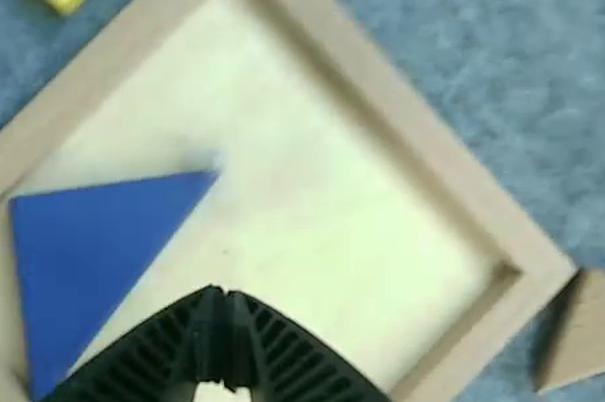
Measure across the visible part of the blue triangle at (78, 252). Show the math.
Real size ≈ 3.4 cm
Endpoints: (12, 201), (129, 292)
Size in the image = √((129 − 12)² + (292 − 201)²) = 148 px
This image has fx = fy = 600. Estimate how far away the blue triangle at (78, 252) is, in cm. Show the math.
Distance = focal length × real size ÷ size in the image = 600 × 3.4 ÷ 148 = 13.8 cm
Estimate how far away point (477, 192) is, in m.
0.15
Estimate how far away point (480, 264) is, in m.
0.15
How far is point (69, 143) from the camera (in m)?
0.14
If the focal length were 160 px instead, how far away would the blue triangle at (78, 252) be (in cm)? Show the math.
Distance = focal length × real size ÷ size in the image = 160 × 3.4 ÷ 148 = 3.7 cm
